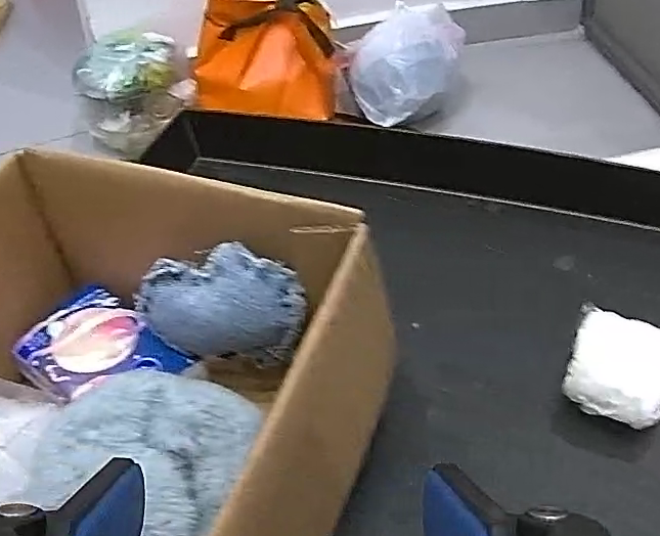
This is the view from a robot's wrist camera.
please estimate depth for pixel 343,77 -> 45.0 inches
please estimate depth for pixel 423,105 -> 46.7 inches
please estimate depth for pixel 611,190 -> 13.6 inches
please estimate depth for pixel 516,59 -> 52.7 inches
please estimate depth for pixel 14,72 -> 55.4 inches
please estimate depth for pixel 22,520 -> 3.6 inches
